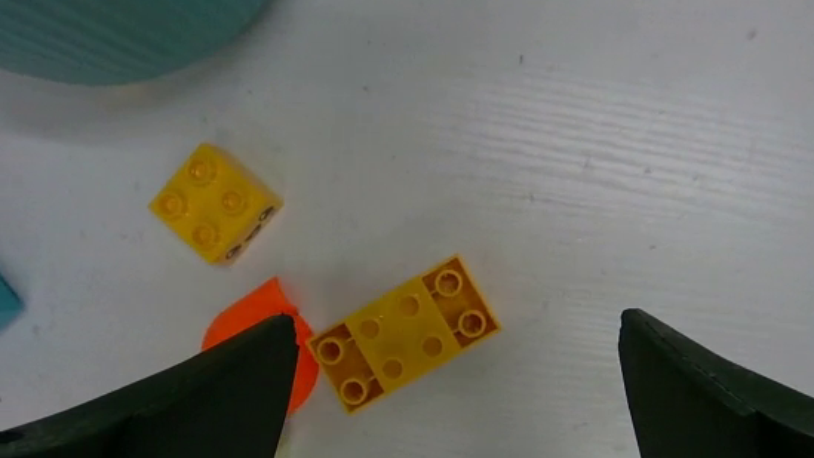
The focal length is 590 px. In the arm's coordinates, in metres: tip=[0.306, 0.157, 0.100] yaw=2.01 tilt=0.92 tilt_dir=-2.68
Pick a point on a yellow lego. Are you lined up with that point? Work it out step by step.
Yellow lego: at (412, 329)
Going straight down, the gripper lands at: (470, 310)
Offset right in the picture ≈ -0.021 m
Offset up in the picture ≈ -0.007 m
Picture right, in the arm's axes = (cos(yaw), sin(yaw)) = (cos(2.01), sin(2.01)) = (-0.425, 0.905)
Picture up, in the arm's axes = (-sin(yaw), cos(yaw)) = (-0.905, -0.425)
Move = offset right * picture right + offset up * picture up = -0.021 * (-0.425, 0.905) + (-0.007) * (-0.905, -0.425) = (0.015, -0.016) m
Goal = tip + move = (0.306, 0.157) + (0.015, -0.016) = (0.321, 0.141) m
Length of the move = sqrt(0.015^2 + (-0.016)^2) = 0.022 m
Lined up (within 0.02 m)? 0.022 >= 0.02, so no
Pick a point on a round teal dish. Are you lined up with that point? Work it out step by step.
Round teal dish: at (123, 0)
Going straight down, the gripper lands at: (470, 310)
Offset right in the picture ≈ -0.086 m
Offset up in the picture ≈ 0.086 m
Picture right, in the arm's axes = (cos(yaw), sin(yaw)) = (cos(2.01), sin(2.01)) = (-0.425, 0.905)
Picture up, in the arm's axes = (-sin(yaw), cos(yaw)) = (-0.905, -0.425)
Move = offset right * picture right + offset up * picture up = -0.086 * (-0.425, 0.905) + 0.086 * (-0.905, -0.425) = (-0.041, -0.114) m
Goal = tip + move = (0.306, 0.157) + (-0.041, -0.114) = (0.265, 0.043) m
Length of the move = sqrt((-0.041)^2 + (-0.114)^2) = 0.121 m
Lined up (within 0.02 m)? 0.121 >= 0.02, so no
